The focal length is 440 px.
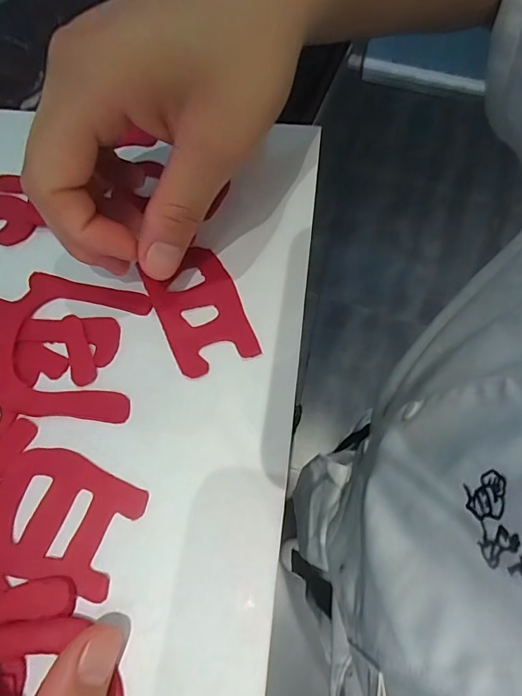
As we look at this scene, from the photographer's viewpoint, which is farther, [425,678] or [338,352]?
[338,352]

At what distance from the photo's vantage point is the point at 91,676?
132 mm

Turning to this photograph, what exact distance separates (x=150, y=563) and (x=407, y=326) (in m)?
1.45

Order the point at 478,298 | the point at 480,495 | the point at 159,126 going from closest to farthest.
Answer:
the point at 159,126, the point at 480,495, the point at 478,298

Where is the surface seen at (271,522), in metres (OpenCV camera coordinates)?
(0.004, 0.064, 0.162)

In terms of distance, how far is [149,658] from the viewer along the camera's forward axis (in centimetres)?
14.6

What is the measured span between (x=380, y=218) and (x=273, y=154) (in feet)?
4.91

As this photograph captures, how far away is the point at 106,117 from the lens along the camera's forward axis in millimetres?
141

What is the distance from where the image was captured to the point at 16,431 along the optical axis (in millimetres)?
174

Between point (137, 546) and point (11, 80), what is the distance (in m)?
0.26

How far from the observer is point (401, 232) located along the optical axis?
1628 mm

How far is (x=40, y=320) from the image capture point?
192 millimetres

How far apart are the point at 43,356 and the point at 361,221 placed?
1.58 metres

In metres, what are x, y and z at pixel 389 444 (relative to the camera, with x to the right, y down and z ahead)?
(0.073, 0.055, 0.254)

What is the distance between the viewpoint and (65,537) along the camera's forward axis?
159mm

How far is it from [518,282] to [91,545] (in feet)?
0.79

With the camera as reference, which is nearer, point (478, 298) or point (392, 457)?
point (392, 457)

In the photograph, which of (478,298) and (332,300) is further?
(332,300)

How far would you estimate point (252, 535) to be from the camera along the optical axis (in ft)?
0.53

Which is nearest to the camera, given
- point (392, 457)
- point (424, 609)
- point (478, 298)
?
point (424, 609)

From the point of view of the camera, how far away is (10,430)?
0.572ft

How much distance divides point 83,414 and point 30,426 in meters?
0.02

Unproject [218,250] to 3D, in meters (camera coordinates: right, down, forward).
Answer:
(-0.019, -0.044, 0.203)
